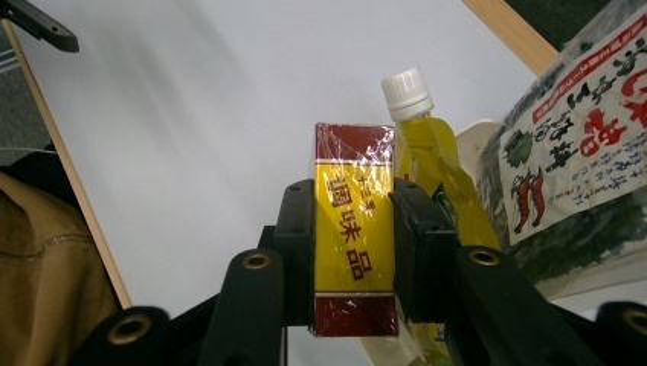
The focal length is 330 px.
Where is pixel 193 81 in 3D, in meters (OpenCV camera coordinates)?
(-0.150, -0.117, 0.382)

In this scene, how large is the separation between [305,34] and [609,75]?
0.32 metres

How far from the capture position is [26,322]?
0.31m

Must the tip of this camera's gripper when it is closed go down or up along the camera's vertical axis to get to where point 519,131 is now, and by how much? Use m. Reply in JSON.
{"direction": "up", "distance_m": 0.045}

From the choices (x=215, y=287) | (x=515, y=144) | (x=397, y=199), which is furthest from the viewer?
(x=215, y=287)

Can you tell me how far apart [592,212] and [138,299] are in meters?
0.35

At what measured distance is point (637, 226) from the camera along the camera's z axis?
0.495ft

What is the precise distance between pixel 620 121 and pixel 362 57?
0.930 ft

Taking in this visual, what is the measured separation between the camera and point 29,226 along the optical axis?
1.135 feet

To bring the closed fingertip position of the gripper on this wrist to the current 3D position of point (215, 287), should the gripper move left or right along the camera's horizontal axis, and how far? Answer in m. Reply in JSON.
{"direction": "left", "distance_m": 0.108}

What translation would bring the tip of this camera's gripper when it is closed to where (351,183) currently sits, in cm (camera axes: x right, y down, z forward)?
(-0.1, -0.6, -1.7)

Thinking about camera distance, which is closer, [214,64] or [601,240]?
[601,240]

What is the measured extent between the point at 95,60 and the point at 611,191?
491mm

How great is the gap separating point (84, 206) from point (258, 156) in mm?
182

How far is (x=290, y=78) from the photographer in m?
0.39

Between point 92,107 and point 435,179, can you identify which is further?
point 92,107

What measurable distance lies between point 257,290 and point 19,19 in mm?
292

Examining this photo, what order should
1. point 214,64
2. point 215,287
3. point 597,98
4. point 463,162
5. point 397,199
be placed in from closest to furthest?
point 397,199, point 597,98, point 215,287, point 463,162, point 214,64

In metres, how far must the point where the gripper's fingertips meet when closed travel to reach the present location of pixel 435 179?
0.07

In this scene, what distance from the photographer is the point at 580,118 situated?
19.4 centimetres

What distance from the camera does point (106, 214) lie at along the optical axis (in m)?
0.33

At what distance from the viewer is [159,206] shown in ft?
1.08

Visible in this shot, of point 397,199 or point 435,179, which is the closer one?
point 397,199

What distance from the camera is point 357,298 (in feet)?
0.30

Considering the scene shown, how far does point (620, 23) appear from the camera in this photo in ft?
0.62

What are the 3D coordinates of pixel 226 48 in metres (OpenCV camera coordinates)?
(-0.116, -0.163, 0.400)

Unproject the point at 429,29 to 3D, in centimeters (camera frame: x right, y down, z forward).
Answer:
(13.6, -19.6, 42.2)
